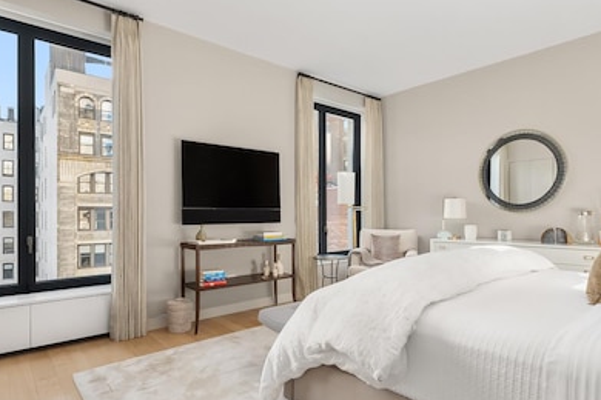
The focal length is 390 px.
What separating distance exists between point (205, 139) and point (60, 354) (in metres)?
2.26

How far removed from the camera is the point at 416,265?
189cm

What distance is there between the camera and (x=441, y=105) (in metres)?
4.99

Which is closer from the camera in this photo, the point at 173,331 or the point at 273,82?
the point at 173,331

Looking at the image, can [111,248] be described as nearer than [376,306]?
No

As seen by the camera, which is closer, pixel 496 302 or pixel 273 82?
pixel 496 302

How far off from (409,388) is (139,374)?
6.27 ft

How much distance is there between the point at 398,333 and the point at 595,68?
3.79 m

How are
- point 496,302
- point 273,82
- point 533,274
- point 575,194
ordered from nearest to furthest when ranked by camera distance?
point 496,302
point 533,274
point 575,194
point 273,82

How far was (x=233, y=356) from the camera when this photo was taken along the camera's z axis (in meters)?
2.89

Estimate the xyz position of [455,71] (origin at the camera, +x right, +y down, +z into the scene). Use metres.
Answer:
(1.92, -1.57, 4.74)

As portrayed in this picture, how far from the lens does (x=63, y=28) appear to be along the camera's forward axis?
3434 millimetres

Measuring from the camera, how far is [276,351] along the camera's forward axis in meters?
1.97

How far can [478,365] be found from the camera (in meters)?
1.28

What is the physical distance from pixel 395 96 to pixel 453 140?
3.94ft

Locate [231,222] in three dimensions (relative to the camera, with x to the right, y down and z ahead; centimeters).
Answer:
(-71, 25, 412)

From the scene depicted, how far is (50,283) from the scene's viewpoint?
337 centimetres

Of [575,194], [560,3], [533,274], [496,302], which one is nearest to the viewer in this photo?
[496,302]

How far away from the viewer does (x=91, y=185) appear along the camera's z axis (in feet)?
11.8

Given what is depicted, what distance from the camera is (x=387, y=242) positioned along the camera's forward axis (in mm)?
4754

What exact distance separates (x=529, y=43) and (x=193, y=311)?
14.2ft

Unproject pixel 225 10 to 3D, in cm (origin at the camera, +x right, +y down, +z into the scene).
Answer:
(-63, -163, 344)

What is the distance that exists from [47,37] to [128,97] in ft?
2.57
